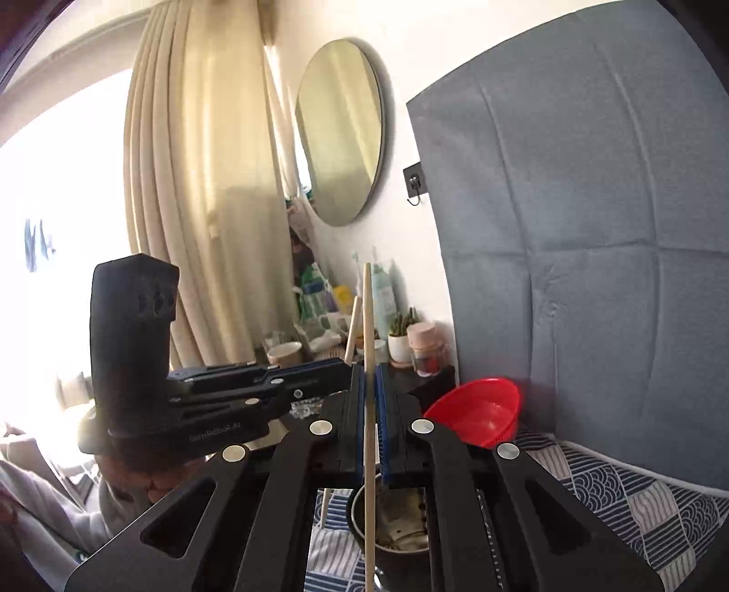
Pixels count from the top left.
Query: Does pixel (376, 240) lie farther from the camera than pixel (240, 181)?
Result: No
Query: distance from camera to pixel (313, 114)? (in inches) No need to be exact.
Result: 30 inches
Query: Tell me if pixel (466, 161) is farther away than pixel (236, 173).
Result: No
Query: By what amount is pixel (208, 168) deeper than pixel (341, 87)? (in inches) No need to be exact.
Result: 10 inches
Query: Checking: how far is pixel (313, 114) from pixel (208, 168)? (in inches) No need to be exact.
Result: 17 inches
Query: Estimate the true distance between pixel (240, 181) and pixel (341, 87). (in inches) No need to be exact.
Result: 21 inches
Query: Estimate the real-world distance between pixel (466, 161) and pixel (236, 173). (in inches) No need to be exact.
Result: 33 inches
